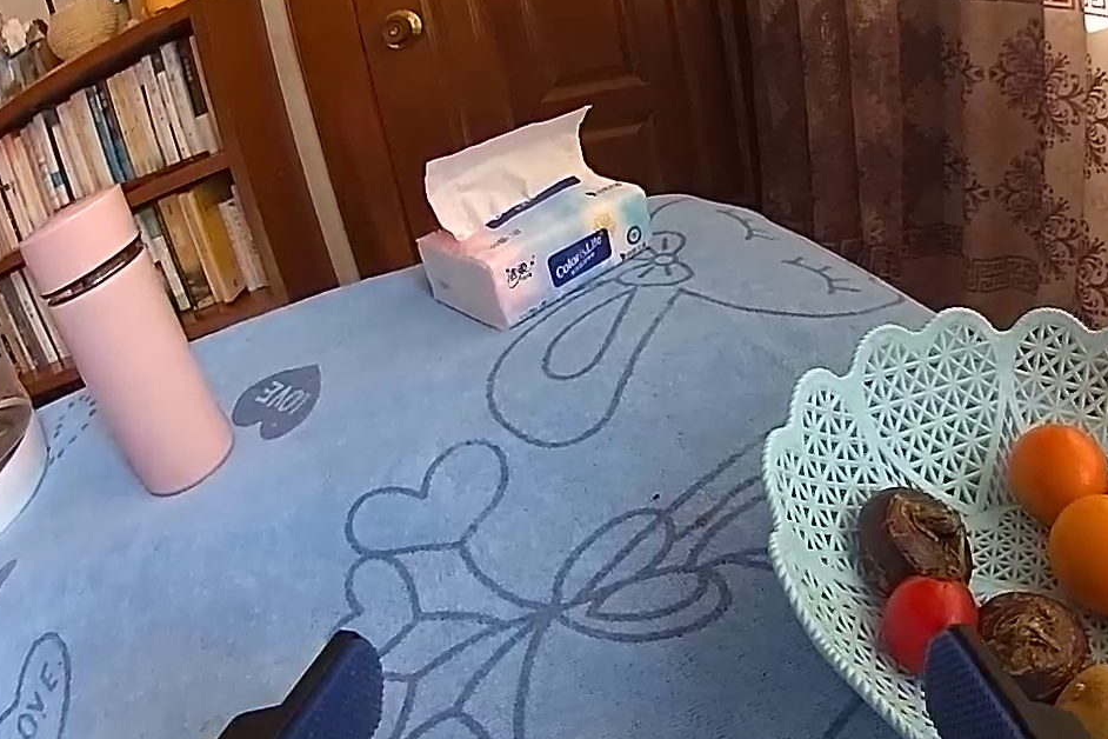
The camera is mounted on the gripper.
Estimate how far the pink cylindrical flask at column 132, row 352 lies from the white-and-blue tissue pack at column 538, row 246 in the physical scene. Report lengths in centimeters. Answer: about 23.5cm
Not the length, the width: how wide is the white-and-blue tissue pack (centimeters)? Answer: about 12.7cm
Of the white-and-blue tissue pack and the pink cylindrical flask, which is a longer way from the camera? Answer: the white-and-blue tissue pack
